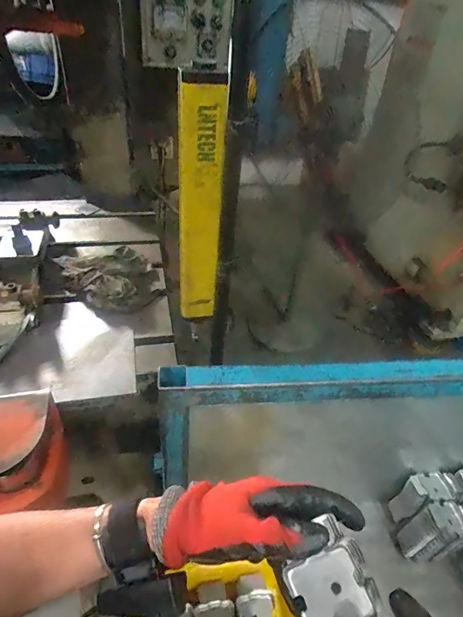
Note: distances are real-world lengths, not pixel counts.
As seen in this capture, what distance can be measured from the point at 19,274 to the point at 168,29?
2.138 ft

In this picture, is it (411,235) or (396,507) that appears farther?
(411,235)

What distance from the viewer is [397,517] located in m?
0.753

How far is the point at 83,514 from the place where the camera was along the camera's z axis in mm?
327

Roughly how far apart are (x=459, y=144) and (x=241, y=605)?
7.293ft

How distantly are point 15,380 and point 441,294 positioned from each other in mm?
1894

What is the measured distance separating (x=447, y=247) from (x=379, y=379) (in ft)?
6.025

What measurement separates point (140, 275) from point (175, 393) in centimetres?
45.2

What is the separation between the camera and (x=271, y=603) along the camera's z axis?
58.3cm

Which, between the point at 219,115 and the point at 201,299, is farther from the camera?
the point at 201,299

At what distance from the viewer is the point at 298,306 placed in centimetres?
241.0

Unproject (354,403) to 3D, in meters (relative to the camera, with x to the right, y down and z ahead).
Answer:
(0.179, 0.138, 0.562)

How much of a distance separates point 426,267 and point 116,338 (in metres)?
1.940

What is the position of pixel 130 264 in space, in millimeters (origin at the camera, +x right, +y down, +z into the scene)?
(-231, -101, 892)

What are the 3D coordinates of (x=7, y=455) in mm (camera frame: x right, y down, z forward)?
(-295, 194, 511)

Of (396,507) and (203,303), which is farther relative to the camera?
(396,507)

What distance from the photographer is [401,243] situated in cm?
223.0

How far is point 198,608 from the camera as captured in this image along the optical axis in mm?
576

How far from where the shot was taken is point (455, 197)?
195.5 cm

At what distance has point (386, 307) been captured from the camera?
7.196 ft

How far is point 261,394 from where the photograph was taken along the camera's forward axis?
21.00 inches

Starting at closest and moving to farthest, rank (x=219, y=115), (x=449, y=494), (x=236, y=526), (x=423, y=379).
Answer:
(x=236, y=526) → (x=219, y=115) → (x=423, y=379) → (x=449, y=494)

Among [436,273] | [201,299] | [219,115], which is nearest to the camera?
[219,115]
